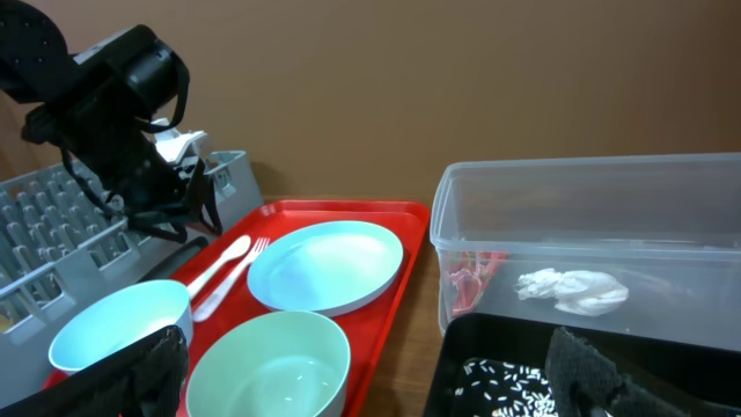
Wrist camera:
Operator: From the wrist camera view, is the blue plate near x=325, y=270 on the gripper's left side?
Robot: Yes.
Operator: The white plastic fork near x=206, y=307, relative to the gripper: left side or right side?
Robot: Left.
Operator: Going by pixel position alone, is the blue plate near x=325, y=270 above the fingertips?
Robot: Yes.
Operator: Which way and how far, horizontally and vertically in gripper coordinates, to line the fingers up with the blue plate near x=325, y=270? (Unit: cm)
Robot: 5.2 centimetres to the left, 18.6 centimetres down.
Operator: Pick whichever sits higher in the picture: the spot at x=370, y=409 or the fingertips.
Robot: The fingertips.
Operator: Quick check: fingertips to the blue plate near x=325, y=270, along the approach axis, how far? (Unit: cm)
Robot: 31.0 centimetres.
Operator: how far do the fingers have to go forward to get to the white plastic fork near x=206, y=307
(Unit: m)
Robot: 0.261 metres.
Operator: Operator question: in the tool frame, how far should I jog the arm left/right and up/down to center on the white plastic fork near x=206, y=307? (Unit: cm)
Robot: 18.1 centimetres to the left, 20.3 centimetres down.
